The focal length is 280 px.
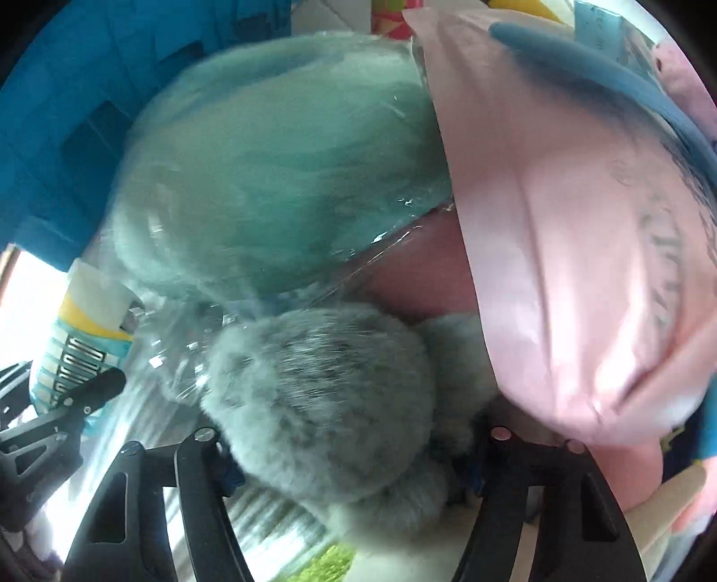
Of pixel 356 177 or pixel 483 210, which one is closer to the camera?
pixel 483 210

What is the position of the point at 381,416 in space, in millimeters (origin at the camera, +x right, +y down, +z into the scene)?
(9, 35, 82)

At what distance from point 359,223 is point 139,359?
0.173 meters

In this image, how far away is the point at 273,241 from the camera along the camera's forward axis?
10.2cm

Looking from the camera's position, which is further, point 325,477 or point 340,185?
point 340,185

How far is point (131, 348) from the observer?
0.492ft

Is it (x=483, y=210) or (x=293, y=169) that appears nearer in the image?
(x=483, y=210)

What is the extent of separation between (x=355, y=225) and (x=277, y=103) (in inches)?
2.33

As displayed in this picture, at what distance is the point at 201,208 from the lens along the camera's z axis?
0.087 m

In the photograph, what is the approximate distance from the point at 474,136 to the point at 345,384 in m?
0.084

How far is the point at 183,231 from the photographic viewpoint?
0.091 meters

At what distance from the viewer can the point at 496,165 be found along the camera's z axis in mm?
59

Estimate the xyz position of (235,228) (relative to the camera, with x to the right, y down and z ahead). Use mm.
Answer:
(-44, -29, 94)

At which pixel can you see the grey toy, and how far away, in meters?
(321, 395), 0.079 meters

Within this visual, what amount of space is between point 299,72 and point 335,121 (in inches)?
1.29

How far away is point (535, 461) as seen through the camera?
59 millimetres

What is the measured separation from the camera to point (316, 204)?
96 millimetres

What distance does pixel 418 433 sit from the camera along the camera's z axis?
0.087 metres
